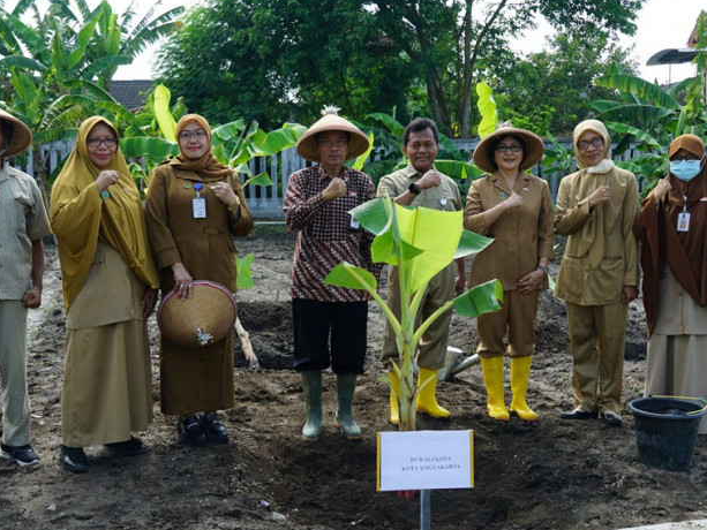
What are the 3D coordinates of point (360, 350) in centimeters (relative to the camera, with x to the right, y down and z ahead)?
(4, 54, 519)

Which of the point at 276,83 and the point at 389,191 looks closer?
the point at 389,191

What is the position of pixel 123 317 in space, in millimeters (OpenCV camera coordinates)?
(-1289, 295, 4613)

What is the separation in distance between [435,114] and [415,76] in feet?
4.93

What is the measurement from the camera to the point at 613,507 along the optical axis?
4198 mm

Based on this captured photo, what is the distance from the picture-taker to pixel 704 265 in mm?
5266

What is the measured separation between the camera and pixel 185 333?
15.3 ft

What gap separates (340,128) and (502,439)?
2.22 meters

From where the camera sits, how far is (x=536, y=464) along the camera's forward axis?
481 centimetres

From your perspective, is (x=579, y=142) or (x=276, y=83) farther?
(x=276, y=83)

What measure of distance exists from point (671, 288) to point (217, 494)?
10.4 ft

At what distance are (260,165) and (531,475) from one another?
10882mm

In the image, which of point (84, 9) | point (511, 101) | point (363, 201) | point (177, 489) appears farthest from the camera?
point (511, 101)

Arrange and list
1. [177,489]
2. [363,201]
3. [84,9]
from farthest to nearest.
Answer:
1. [84,9]
2. [363,201]
3. [177,489]

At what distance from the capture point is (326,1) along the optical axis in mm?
15138

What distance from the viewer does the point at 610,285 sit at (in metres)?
5.42

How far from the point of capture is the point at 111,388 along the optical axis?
15.1ft

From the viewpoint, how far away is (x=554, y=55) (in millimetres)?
22930

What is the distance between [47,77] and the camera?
413 inches

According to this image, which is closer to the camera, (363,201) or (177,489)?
(177,489)

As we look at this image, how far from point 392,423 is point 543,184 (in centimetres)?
192

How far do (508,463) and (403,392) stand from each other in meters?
0.95

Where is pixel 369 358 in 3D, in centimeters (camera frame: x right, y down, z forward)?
(15, 87, 758)
